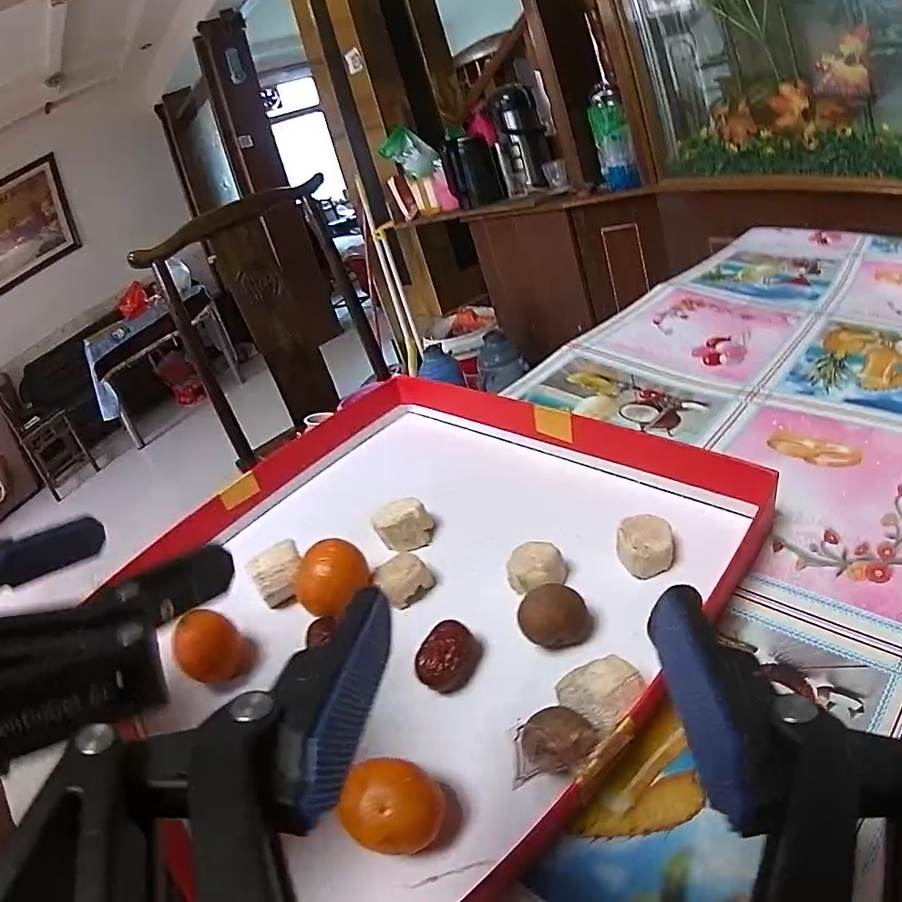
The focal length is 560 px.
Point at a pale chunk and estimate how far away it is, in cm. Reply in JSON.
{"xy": [600, 688], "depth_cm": 15.5}
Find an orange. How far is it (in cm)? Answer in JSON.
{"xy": [390, 804], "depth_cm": 13.1}
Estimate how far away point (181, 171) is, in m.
3.585
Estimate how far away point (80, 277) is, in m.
3.303
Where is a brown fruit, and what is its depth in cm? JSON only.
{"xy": [558, 737], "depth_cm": 14.1}
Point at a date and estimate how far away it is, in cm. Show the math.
Position in the image: (446, 655)
Edges: (423, 641), (473, 674)
Apparent span = sqrt((473 - 423)^2 + (674 - 641)^2) = 60 px
Physical span: about 2.1 cm
Distance from the camera = focal length * physical span / apparent span = 560 * 2.1 / 60 = 19.6 cm
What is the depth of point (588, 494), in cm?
26.3
